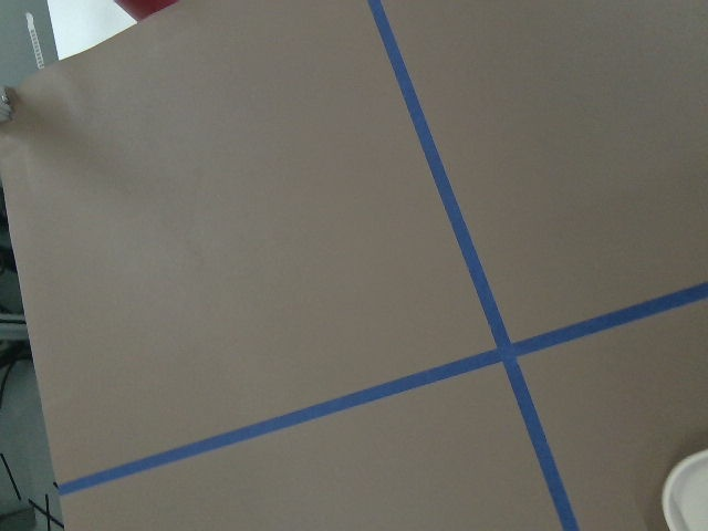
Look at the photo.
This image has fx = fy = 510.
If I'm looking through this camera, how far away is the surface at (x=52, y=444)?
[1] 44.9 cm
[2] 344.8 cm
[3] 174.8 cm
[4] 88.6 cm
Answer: 1
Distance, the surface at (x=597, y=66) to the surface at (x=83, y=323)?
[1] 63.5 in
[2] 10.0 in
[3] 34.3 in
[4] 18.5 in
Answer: 4
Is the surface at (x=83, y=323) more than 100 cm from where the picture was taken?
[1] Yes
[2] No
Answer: 2
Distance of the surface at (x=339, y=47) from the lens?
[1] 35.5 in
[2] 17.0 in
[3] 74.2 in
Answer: 2
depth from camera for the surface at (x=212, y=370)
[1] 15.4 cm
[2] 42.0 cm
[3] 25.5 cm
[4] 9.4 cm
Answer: 2
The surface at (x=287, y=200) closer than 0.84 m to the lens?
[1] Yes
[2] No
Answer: 1
